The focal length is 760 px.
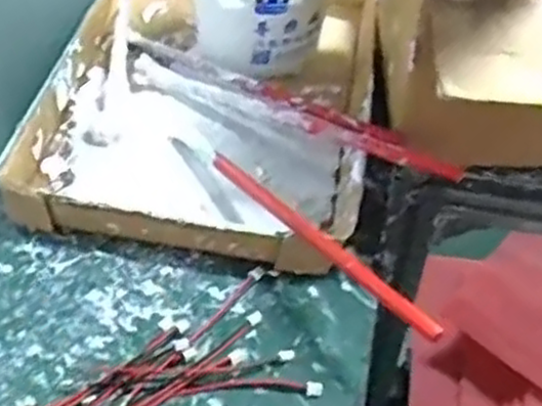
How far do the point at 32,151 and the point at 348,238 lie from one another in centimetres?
23.4

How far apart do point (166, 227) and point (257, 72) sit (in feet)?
0.598

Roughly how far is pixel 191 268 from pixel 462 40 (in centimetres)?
21.4

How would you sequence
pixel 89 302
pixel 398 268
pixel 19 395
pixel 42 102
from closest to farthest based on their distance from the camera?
pixel 19 395 → pixel 89 302 → pixel 42 102 → pixel 398 268

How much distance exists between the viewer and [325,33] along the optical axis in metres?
0.676

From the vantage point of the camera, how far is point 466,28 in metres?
0.435

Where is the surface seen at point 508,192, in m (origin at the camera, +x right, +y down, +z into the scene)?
(0.169, -0.008, 0.569)

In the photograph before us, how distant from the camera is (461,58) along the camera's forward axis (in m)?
0.435

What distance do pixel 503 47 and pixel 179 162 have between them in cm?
23.3

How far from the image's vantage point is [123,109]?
0.581m

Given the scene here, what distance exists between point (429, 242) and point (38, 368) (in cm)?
32.9

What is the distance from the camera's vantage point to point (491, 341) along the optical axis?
3.215 feet

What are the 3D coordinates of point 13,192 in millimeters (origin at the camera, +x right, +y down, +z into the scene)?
(-169, -7, 485)

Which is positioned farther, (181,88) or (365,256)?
(181,88)

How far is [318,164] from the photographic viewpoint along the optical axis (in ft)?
1.839

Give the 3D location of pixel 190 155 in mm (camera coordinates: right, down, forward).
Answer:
(-59, -34, 550)

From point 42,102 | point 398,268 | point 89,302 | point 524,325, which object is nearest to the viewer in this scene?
point 89,302

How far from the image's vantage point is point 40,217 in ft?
1.633

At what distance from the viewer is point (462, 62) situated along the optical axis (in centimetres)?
43.5

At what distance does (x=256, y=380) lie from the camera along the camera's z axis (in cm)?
44.1

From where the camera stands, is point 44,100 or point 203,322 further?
point 44,100

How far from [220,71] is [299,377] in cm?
26.1

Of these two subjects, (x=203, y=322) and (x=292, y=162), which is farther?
(x=292, y=162)
